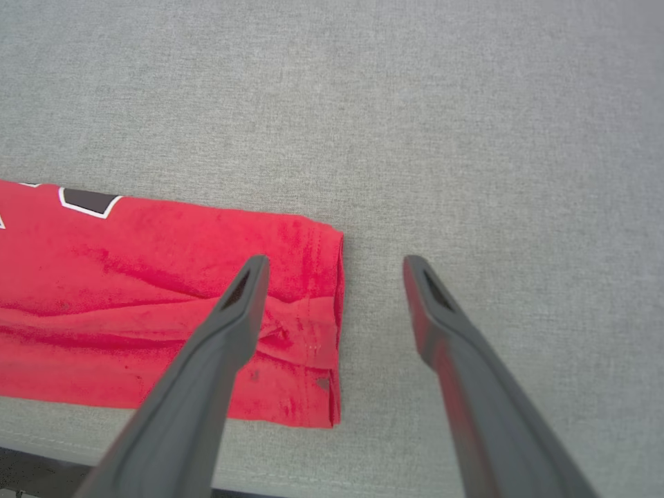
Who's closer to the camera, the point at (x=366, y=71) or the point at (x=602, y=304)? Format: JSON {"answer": "point at (x=602, y=304)"}
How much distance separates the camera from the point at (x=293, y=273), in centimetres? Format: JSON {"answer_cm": 19.2}
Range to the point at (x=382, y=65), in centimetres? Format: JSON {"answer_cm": 24.4}
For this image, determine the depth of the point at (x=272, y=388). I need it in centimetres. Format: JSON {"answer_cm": 19.1}
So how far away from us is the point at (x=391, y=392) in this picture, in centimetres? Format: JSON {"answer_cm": 19.8}
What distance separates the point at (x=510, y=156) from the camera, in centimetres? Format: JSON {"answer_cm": 22.2}
